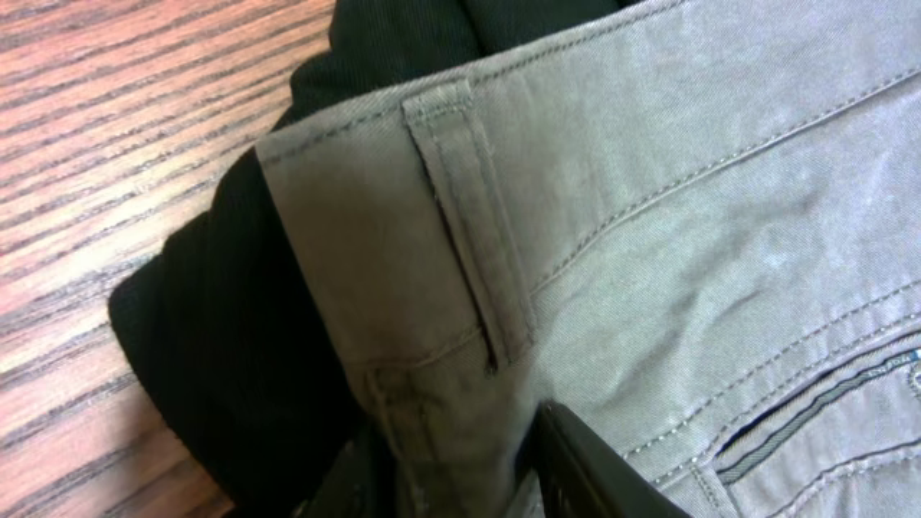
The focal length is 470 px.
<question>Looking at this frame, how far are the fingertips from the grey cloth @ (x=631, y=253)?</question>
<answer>approx. 5.4 cm</answer>
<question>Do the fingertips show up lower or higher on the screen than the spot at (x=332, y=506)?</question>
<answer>higher</answer>
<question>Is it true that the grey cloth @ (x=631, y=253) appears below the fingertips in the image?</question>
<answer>no</answer>
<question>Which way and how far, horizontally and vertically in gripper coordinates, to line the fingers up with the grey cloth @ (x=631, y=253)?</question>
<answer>3.9 cm right; 2.8 cm up</answer>
